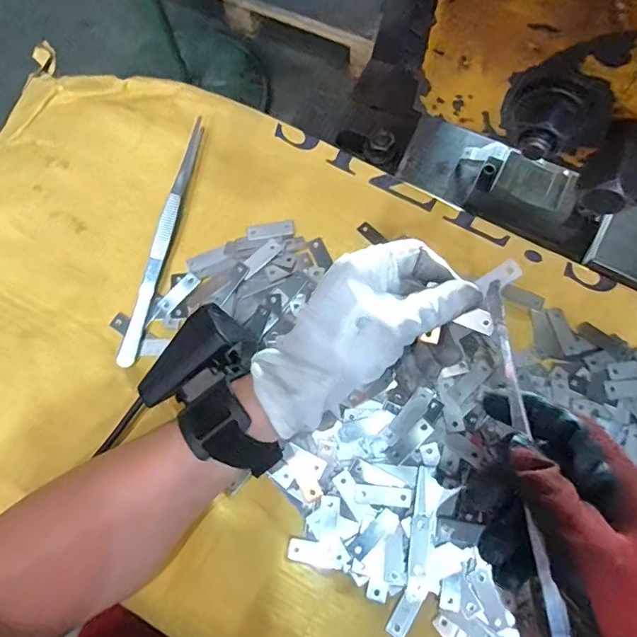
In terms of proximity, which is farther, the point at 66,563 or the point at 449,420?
the point at 449,420

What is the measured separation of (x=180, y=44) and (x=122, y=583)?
4.115 ft

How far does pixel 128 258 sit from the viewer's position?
1.198 feet

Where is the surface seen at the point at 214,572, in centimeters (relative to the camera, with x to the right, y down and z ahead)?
(-6.4, 15.6, 30.3)

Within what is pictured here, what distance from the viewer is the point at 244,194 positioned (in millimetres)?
380

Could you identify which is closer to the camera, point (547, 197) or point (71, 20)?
point (547, 197)

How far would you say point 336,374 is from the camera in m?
0.26

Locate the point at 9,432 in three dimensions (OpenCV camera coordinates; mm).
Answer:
(-207, 76, 329)

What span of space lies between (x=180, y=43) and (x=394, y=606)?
1.29 m

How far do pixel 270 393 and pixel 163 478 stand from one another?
0.07 metres

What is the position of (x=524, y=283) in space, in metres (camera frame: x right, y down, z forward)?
(0.150, -0.025, 0.358)

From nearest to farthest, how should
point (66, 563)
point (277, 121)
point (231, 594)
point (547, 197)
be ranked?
point (66, 563)
point (231, 594)
point (547, 197)
point (277, 121)

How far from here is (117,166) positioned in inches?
14.80

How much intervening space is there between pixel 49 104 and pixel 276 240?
22.0 cm

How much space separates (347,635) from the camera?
0.962 ft

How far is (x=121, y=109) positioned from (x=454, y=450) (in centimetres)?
35.3

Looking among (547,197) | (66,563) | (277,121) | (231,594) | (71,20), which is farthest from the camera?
(71,20)

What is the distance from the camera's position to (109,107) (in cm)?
38.4

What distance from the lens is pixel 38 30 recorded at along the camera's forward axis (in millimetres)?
1327

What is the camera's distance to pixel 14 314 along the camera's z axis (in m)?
0.35

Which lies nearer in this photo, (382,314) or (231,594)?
(382,314)

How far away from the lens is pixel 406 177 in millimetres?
370

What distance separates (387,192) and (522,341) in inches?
5.73
